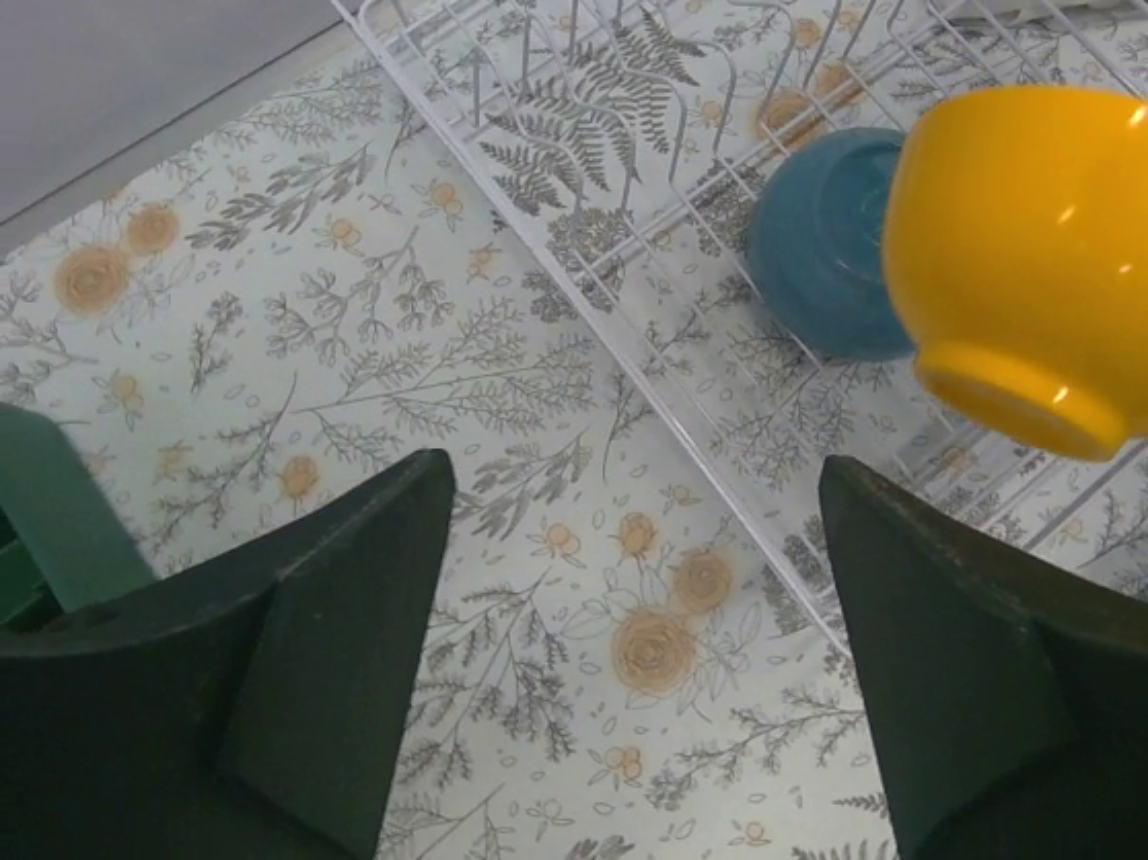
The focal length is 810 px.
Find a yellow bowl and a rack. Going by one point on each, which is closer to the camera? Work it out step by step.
Yellow bowl: at (1099, 254), depth ~ 16.5 cm
Rack: at (620, 79), depth ~ 45.5 cm
Comparison: 16.5 < 45.5
Closer: yellow bowl
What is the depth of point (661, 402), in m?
0.41
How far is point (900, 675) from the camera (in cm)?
10.7
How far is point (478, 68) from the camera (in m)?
0.46
